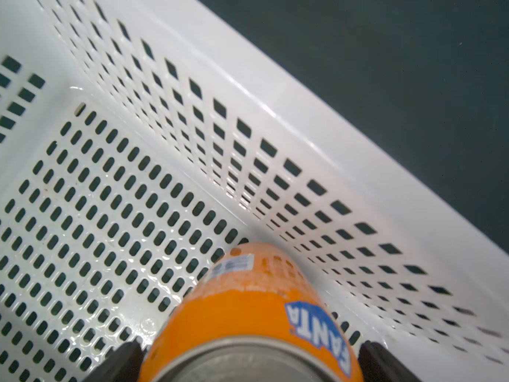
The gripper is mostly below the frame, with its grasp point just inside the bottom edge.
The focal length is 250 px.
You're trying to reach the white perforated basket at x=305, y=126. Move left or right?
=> Right.
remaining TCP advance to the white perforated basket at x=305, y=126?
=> 9 mm.
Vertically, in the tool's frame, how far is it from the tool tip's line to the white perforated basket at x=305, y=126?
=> Up 78 mm.
